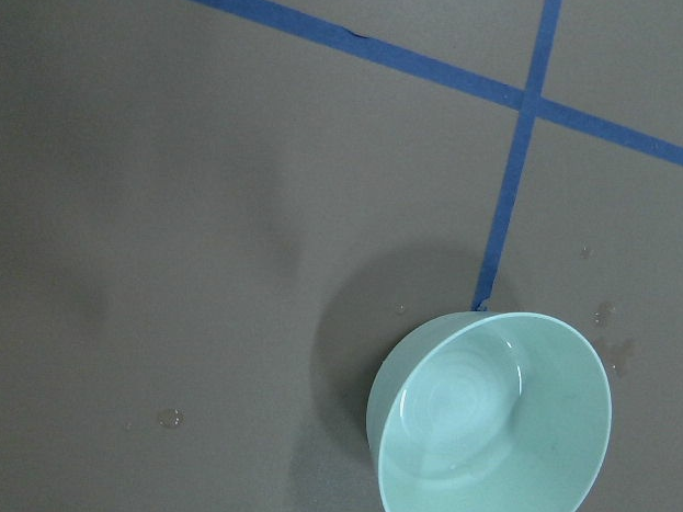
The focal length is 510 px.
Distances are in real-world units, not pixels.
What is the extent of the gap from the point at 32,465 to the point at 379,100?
21.3 centimetres

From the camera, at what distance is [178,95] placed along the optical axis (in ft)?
0.67

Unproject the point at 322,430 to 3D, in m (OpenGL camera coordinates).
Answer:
(-0.009, -0.083, -0.243)

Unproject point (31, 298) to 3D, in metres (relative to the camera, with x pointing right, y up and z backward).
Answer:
(-0.121, -0.017, -0.198)

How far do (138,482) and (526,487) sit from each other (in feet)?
0.60

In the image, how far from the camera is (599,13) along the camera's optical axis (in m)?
0.25

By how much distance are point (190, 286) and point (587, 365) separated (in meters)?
0.18

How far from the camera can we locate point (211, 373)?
22.3 cm

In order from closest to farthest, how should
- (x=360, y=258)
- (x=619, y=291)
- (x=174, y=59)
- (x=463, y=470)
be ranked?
(x=174, y=59)
(x=360, y=258)
(x=463, y=470)
(x=619, y=291)

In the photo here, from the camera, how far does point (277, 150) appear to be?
218 millimetres

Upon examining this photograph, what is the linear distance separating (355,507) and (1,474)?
158 millimetres

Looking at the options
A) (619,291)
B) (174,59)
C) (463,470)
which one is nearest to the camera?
(174,59)

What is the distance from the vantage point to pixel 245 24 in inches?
8.13

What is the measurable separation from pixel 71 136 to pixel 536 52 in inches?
8.30

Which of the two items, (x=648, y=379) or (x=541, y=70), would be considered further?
(x=648, y=379)

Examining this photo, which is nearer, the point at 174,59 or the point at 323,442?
the point at 174,59

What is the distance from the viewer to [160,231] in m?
0.21

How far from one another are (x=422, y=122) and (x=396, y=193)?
0.04 meters

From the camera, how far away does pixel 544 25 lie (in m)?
0.25

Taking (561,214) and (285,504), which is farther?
(561,214)

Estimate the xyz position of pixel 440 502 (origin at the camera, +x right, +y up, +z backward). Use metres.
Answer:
(0.049, -0.122, -0.251)

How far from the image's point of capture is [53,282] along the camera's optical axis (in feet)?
0.65

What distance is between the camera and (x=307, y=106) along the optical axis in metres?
0.22
